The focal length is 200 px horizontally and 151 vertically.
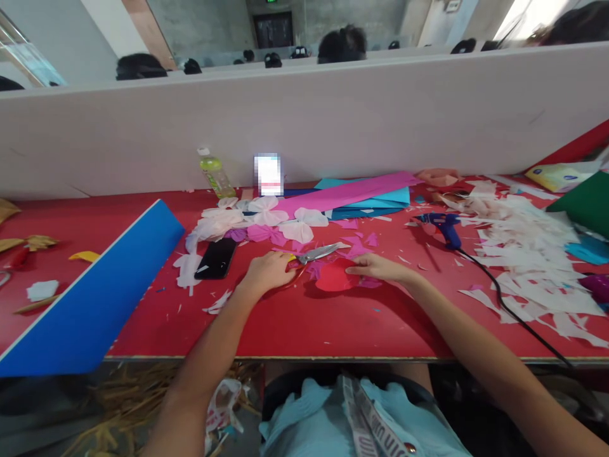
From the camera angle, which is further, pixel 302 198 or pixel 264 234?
pixel 302 198

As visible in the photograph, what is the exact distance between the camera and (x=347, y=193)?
0.627 meters

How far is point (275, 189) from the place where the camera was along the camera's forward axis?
25.64 inches

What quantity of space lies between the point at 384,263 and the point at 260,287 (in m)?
0.225

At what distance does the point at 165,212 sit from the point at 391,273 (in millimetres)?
523

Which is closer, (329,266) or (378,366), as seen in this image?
(329,266)

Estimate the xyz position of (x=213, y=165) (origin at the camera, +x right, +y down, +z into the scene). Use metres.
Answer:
(-0.266, -0.243, 0.573)

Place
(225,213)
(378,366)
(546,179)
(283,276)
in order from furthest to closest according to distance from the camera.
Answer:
(546,179), (225,213), (378,366), (283,276)

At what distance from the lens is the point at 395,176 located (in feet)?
2.227

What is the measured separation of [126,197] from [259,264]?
2.524 ft

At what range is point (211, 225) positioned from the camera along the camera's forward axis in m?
0.501

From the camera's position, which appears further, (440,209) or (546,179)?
(546,179)

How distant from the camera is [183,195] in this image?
2.407ft

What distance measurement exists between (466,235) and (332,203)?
353mm

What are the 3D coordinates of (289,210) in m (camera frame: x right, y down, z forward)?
(-0.044, -0.070, 0.578)

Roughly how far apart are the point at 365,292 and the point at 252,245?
299mm

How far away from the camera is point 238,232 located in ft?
1.742

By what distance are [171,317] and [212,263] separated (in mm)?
155

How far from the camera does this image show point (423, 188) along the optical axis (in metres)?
0.681

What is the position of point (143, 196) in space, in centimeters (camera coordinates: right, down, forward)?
(-63.7, -16.7, 75.8)

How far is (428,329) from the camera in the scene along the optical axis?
1.117 ft

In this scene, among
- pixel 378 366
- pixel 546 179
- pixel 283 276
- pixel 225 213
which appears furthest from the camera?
pixel 546 179

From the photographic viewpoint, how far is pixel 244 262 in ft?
1.520
